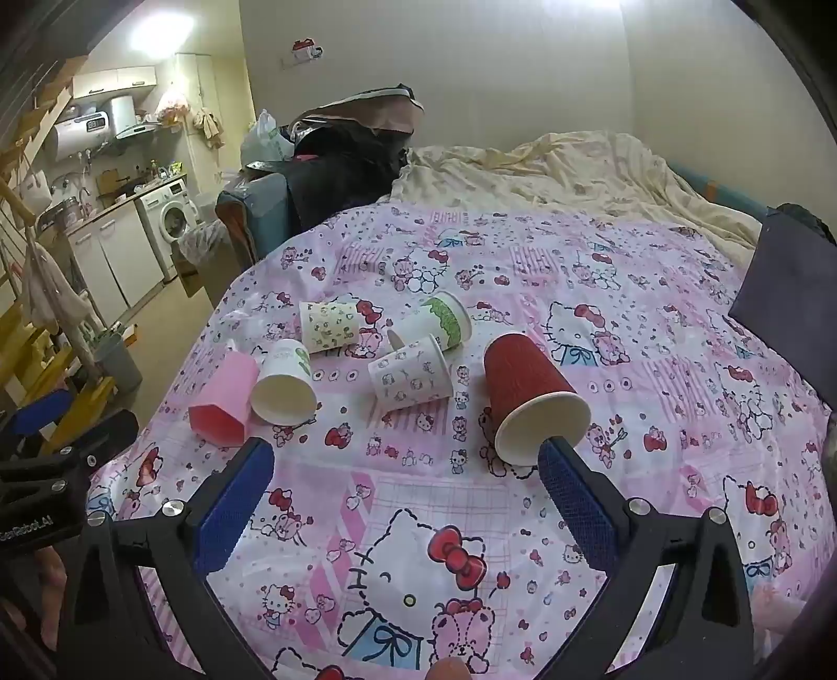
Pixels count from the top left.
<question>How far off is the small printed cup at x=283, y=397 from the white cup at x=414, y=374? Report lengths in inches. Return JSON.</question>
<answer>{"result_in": 5}</answer>
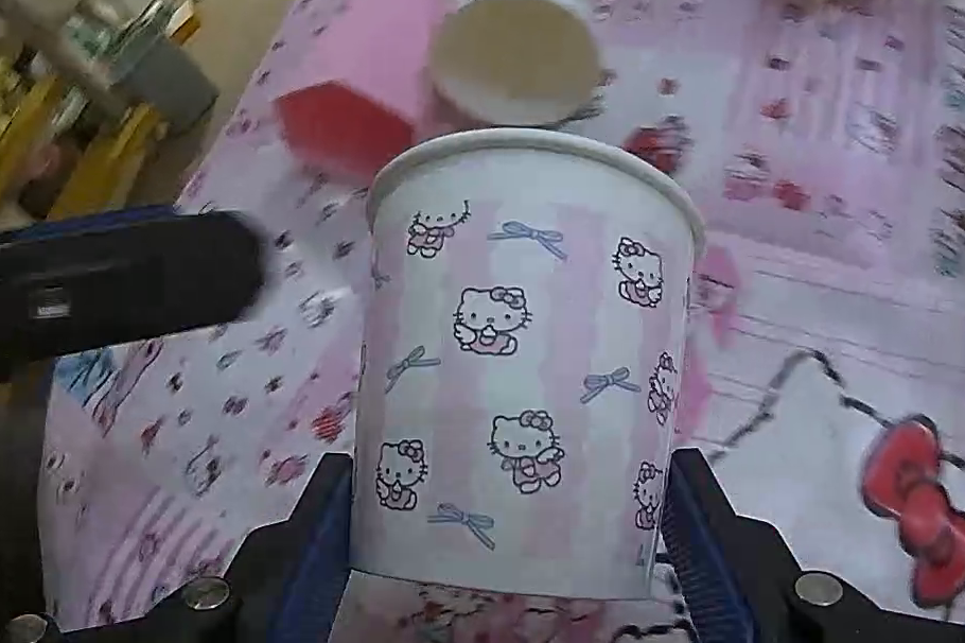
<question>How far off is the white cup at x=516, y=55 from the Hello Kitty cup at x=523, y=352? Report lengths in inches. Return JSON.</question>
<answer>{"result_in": 7}</answer>
